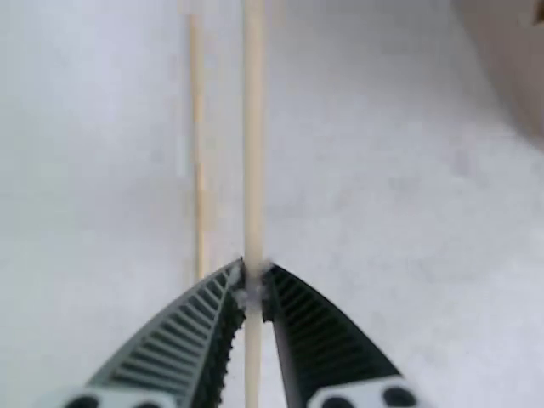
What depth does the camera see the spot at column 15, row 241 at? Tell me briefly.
Looking through the camera, the spot at column 15, row 241 is about 0.168 metres away.
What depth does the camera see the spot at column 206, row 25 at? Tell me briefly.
Looking through the camera, the spot at column 206, row 25 is about 0.134 metres away.
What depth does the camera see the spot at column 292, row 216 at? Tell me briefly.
Looking through the camera, the spot at column 292, row 216 is about 0.161 metres away.
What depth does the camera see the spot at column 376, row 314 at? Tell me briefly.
Looking through the camera, the spot at column 376, row 314 is about 0.179 metres away.
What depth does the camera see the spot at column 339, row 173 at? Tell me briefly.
Looking through the camera, the spot at column 339, row 173 is about 0.154 metres away.
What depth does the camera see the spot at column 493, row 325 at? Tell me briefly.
Looking through the camera, the spot at column 493, row 325 is about 0.179 metres away.
